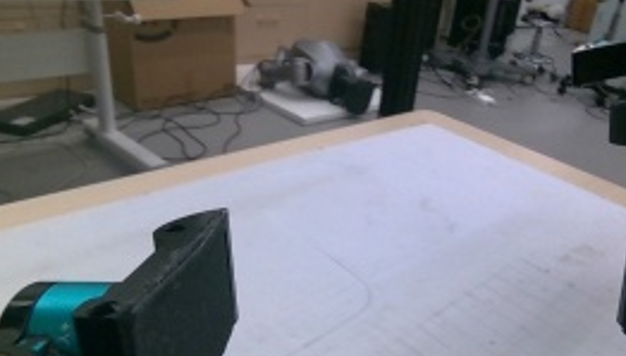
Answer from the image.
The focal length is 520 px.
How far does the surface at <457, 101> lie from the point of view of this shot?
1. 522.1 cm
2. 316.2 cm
2.
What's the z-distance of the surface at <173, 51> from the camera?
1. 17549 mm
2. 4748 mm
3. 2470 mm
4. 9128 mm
3.
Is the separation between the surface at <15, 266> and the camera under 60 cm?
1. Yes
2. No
1.
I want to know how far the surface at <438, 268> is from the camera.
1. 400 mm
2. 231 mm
1.
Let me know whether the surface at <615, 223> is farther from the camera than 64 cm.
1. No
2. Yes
1.
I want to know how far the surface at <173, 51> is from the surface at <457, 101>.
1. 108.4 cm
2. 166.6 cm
2.
